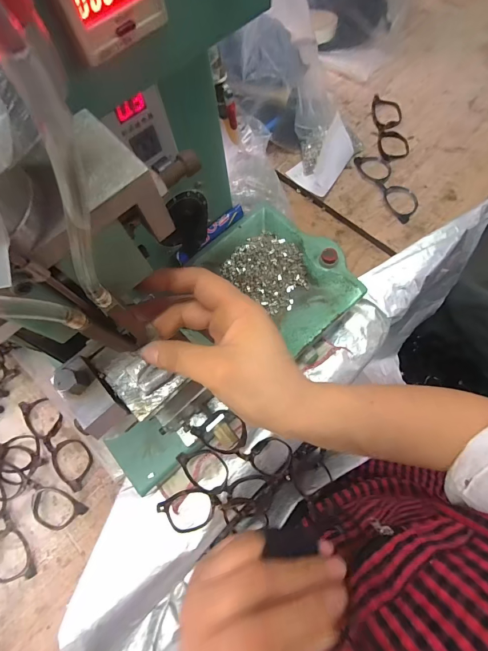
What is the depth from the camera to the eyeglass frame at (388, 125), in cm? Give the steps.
Edge pixels: (378, 94), (392, 161)
Real size across the line of sight ~ 14.0 cm
Size in pixels = sqrt((392 - 378)**2 + (161 - 94)**2) = 68 px
Focal length ~ 320 px
Distance from the camera = focal length * real size / size in pixels = 320 * 14.0 / 68 = 65.9 cm
